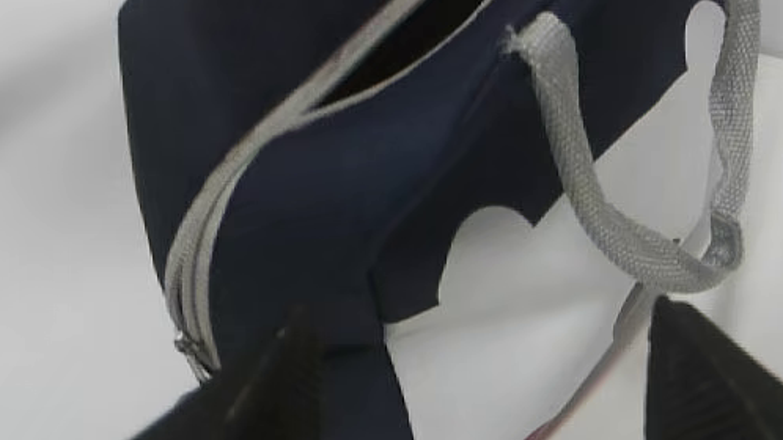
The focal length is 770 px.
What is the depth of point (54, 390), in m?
0.355
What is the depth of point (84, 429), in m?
0.339
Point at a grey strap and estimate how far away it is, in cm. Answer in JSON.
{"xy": [554, 65], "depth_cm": 19.3}
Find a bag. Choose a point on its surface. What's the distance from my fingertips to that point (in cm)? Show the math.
Where the fingertips would meet: at (482, 358), depth ≈ 12.1 cm
Bag: at (323, 109), depth ≈ 20.2 cm
Ahead = object depth − fingertip depth = 20.2 − 12.1 = 8.1 cm
Right of the fingertips ≈ -4.2 cm
Down from the fingertips ≈ -4.8 cm
Total distance = √(ahead² + right² + down²) = √(8.1² + (-4.2)² + (-4.8)²) = 10.3 cm
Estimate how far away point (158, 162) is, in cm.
21.2
